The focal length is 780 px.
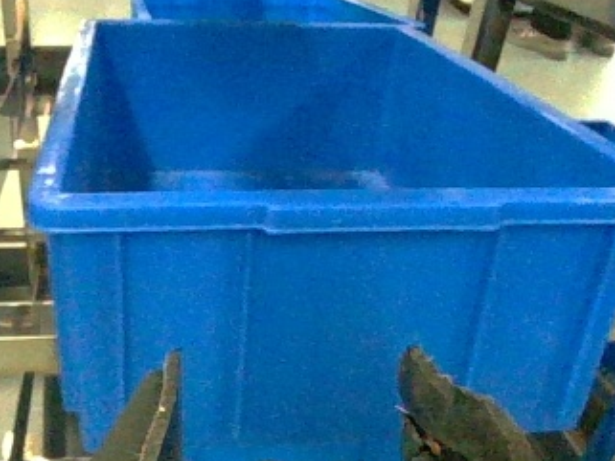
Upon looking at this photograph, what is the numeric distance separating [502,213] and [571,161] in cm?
14.4

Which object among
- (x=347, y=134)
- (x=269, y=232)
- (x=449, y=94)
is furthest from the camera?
(x=347, y=134)

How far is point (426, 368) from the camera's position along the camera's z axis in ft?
0.296

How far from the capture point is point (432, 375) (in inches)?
3.53

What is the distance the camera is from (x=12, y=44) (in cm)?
113.8

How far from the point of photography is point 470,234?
0.421 meters

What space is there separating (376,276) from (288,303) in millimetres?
49

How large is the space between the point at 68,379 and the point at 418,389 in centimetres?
38.6

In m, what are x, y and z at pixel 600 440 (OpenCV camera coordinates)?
(0.324, 0.236, 0.904)

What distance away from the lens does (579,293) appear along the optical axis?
462 mm

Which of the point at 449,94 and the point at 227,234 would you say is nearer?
the point at 227,234

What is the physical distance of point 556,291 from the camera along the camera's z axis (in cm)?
45.7

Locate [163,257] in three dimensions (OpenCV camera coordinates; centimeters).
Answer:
(-7.4, 1.4, 39.1)

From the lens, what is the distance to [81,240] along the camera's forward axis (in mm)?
379

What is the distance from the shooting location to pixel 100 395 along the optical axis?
1.399ft

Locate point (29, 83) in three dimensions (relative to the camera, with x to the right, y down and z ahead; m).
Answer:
(-0.428, -0.229, 1.151)

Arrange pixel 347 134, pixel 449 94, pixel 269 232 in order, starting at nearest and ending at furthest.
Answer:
pixel 269 232 < pixel 449 94 < pixel 347 134

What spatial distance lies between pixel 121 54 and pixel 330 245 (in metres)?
0.488

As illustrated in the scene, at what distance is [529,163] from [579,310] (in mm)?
156

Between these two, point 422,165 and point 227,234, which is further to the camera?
point 422,165

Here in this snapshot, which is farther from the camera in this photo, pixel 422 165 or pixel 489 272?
pixel 422 165

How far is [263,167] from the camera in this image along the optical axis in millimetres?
885
